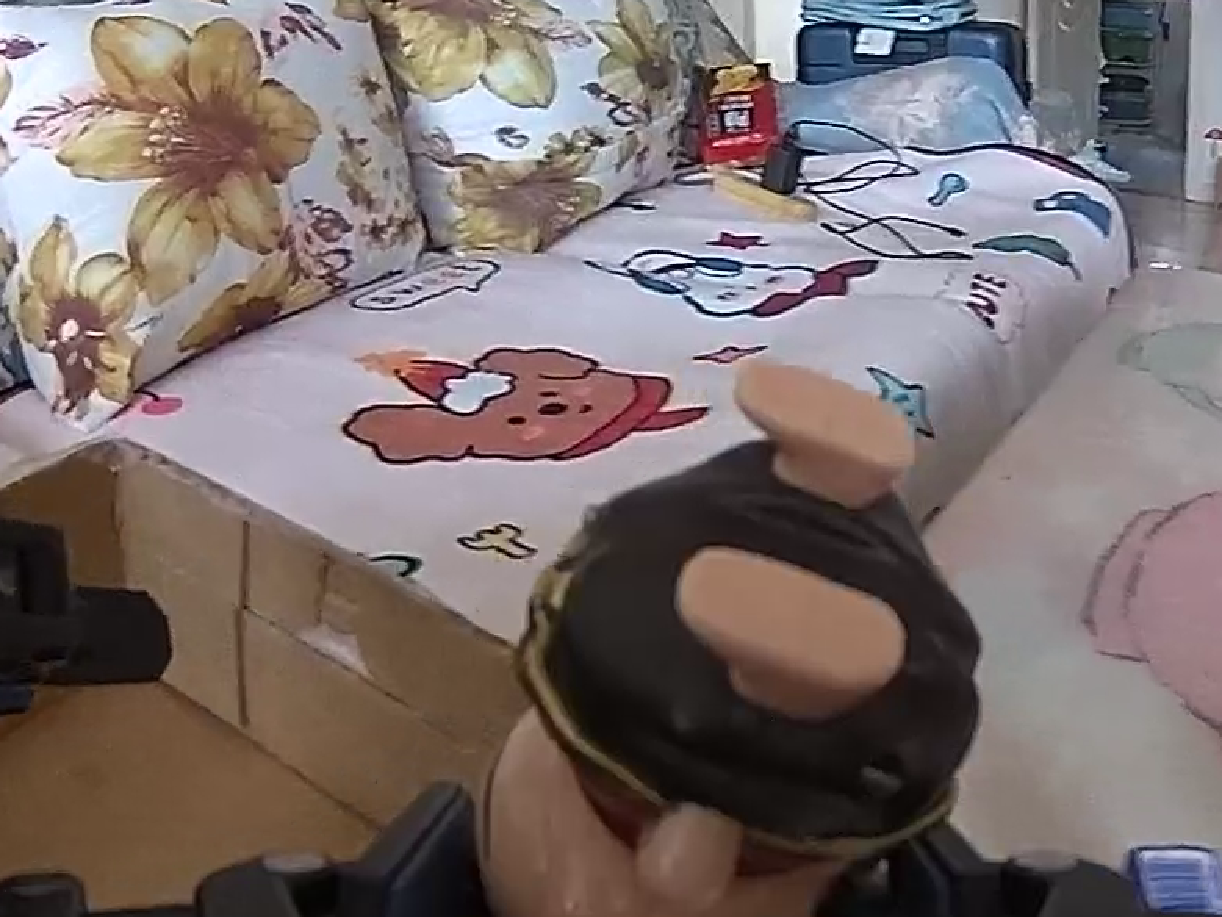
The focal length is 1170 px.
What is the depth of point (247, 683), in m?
0.365
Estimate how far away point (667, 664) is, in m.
0.096
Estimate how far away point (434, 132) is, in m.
1.272
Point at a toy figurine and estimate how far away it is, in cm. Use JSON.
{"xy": [747, 664], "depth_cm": 9.4}
